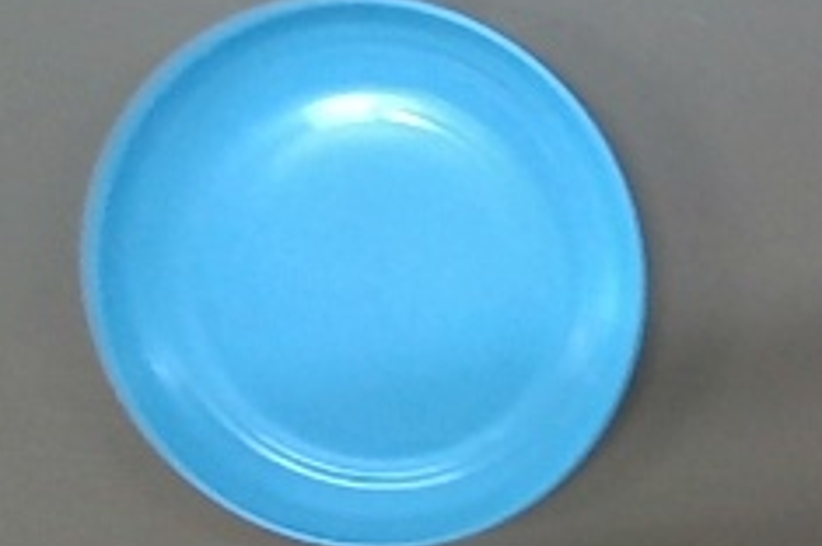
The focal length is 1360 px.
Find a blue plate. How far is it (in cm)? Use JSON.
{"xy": [365, 278], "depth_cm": 49.4}
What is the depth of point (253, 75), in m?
0.471
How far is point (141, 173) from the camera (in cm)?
47.7
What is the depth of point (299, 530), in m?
0.501
